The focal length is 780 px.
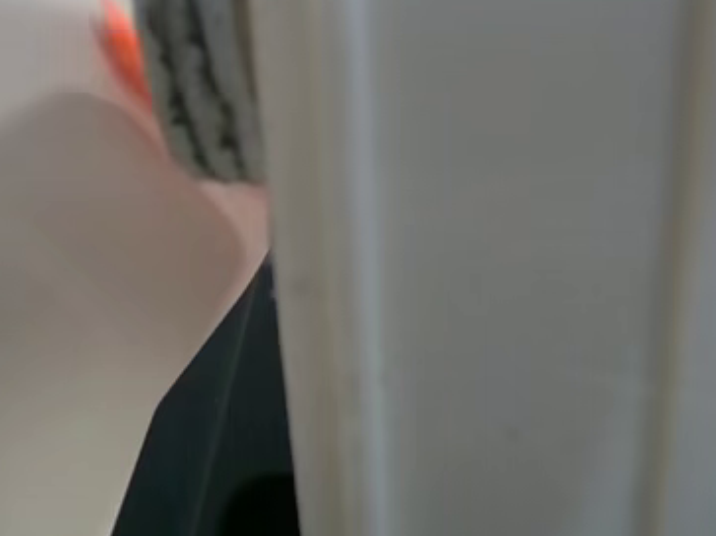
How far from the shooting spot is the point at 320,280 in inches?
2.42

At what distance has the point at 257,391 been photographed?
0.229 feet

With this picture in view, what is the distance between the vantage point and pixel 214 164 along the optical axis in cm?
6.6

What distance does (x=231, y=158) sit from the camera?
6.6cm

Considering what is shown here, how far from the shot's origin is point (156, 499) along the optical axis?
65 millimetres

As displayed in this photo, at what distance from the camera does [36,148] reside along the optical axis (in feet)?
0.715

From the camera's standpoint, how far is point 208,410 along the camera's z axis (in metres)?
0.069

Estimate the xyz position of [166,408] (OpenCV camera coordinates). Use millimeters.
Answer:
(-16, 12, 70)

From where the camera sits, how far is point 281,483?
0.219 ft

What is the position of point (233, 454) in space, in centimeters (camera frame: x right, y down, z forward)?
(-1.0, 1.5, 6.7)

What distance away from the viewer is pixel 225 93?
6.4 cm
